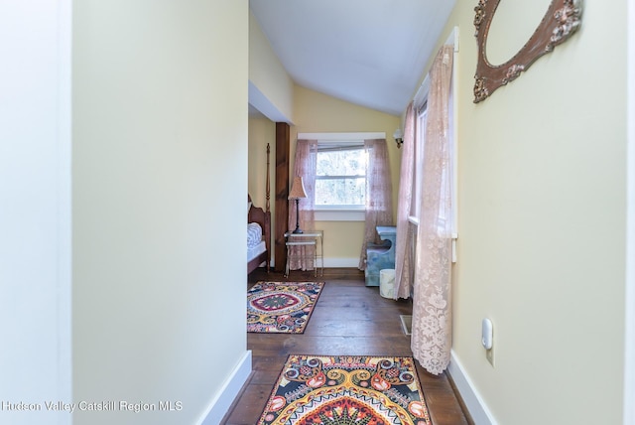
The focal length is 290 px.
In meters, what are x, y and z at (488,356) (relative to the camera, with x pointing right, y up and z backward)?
(0.74, -0.62, -1.24)

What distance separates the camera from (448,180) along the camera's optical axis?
1.63 meters

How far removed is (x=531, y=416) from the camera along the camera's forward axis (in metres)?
0.93

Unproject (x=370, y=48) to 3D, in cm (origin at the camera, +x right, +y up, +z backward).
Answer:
(44, 136, -237)

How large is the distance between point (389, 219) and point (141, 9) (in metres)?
3.51

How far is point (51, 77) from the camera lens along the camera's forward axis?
60 cm

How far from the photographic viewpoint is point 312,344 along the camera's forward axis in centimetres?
206

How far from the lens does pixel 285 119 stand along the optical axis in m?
3.81

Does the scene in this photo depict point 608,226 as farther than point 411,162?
No

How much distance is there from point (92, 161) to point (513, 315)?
4.59 ft

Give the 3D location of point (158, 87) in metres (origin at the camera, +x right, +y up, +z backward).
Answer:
(-0.51, 0.40, -0.92)

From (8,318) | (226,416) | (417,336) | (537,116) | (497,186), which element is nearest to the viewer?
(8,318)

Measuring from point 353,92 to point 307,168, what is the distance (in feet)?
3.81

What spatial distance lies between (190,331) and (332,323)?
150cm

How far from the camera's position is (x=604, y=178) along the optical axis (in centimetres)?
65

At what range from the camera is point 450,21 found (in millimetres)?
1737

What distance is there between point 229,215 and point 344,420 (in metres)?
1.14

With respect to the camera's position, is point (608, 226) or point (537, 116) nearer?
point (608, 226)

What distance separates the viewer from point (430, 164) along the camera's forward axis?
174 cm

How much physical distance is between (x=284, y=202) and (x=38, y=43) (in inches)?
136

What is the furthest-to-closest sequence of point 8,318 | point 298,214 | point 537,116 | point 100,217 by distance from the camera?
point 298,214 → point 537,116 → point 100,217 → point 8,318

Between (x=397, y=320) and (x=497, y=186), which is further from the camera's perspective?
(x=397, y=320)

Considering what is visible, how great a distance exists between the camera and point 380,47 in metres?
2.30
